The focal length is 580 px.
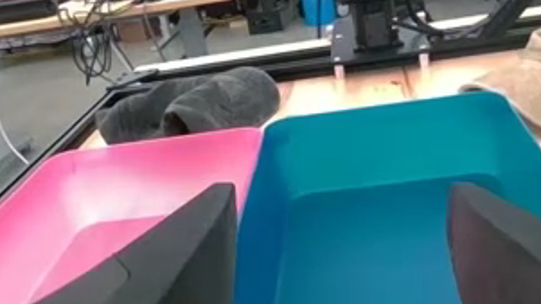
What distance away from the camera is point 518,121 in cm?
39.0

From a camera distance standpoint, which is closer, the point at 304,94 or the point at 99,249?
the point at 99,249

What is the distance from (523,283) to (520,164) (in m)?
0.344

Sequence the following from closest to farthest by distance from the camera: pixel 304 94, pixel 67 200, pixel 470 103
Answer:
pixel 470 103, pixel 67 200, pixel 304 94

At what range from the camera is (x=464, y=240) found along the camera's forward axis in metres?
0.098

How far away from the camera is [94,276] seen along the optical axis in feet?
0.234

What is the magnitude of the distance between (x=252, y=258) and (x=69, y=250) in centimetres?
21.3

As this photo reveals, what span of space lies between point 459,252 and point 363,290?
0.951 ft

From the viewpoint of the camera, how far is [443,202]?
453 millimetres

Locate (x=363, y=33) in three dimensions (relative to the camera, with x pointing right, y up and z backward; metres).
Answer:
(0.121, 0.154, -0.741)

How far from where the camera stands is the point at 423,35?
2.525 ft

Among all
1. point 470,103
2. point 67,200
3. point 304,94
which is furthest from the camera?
point 304,94

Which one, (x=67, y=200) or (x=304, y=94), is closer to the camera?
(x=67, y=200)

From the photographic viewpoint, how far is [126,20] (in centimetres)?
207.4

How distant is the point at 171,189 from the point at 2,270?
0.142 meters

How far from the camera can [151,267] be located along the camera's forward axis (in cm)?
7.3

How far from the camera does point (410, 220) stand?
17.28 inches

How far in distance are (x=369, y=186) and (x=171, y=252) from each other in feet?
1.412

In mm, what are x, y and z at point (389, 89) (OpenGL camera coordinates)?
(142, 76, -687)

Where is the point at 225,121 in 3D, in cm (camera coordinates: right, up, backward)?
(-4.7, 3.3, -61.5)

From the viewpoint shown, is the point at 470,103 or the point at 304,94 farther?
the point at 304,94

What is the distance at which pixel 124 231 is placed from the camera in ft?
1.673

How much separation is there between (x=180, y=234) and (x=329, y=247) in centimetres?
35.7
